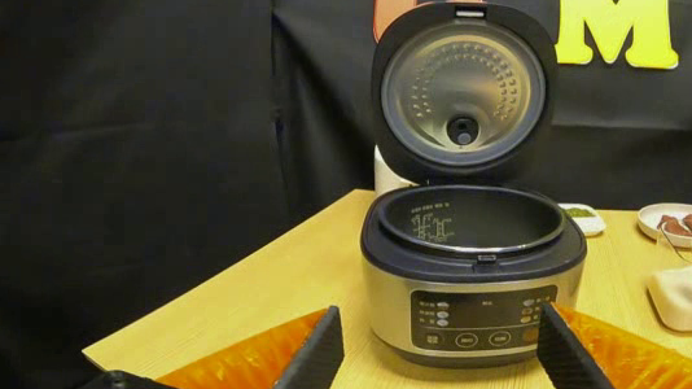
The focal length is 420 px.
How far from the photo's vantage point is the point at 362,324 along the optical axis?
452 millimetres

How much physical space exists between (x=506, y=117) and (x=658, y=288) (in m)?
0.318

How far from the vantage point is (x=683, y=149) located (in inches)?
29.74

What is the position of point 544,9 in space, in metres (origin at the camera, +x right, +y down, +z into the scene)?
(0.459, -0.502, 0.805)

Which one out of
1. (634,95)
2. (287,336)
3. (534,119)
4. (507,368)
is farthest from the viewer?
(634,95)

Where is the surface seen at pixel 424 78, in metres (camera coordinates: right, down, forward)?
(0.085, -0.146, 0.435)

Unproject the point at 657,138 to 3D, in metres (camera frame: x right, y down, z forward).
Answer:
(0.747, -0.136, 0.779)

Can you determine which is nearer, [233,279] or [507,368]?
[507,368]

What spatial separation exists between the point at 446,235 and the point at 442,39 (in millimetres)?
265

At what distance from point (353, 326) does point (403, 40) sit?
363mm

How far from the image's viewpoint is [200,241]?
979 millimetres

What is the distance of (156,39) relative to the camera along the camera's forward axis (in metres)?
0.791

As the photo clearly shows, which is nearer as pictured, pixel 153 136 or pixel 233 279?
pixel 233 279

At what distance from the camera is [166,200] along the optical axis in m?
0.899

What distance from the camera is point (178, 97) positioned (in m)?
0.870

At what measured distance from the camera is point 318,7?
0.952 meters

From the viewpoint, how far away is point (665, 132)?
766 mm

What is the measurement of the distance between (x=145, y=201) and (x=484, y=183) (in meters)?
0.738

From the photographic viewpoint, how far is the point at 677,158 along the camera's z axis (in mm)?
771

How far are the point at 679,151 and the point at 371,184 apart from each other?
808 millimetres

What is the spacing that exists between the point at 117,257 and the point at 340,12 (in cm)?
85.5

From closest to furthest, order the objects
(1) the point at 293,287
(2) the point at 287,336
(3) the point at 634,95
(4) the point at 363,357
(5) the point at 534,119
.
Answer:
(2) the point at 287,336 → (4) the point at 363,357 → (5) the point at 534,119 → (1) the point at 293,287 → (3) the point at 634,95

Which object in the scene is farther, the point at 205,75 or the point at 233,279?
the point at 205,75
